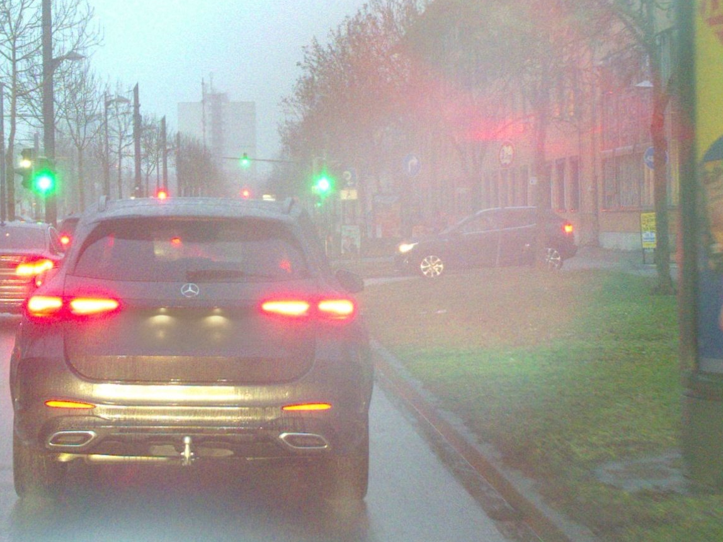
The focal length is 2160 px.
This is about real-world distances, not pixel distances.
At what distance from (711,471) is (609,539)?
172 centimetres

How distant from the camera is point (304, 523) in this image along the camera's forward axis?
10248mm

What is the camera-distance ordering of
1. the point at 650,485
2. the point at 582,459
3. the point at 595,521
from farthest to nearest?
the point at 582,459 > the point at 650,485 > the point at 595,521

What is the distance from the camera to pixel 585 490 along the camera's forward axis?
10.9 m

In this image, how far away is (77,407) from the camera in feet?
33.5

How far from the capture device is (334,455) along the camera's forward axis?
1029cm

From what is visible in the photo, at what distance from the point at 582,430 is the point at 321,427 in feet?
13.2

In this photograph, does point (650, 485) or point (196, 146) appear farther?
point (650, 485)

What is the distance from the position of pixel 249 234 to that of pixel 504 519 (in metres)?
1.83

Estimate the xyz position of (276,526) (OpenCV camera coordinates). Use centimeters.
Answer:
(-41, 121, 1026)

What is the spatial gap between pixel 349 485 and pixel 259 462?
45 centimetres

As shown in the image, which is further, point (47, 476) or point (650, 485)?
point (650, 485)

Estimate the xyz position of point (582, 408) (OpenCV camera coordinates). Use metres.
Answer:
(1.55, 0.96, 15.19)

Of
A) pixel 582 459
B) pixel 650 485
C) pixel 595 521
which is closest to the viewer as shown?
pixel 595 521

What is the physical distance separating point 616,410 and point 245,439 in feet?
17.5

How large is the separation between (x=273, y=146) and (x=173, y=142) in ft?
1.58

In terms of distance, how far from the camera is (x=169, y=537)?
10.2m

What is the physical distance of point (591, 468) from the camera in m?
12.2

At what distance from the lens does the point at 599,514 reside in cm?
1021

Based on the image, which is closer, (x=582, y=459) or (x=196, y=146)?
(x=196, y=146)

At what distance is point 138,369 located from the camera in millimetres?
10262

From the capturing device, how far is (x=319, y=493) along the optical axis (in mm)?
10215

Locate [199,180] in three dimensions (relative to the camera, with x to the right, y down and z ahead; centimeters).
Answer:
(-77, -43, 1028)
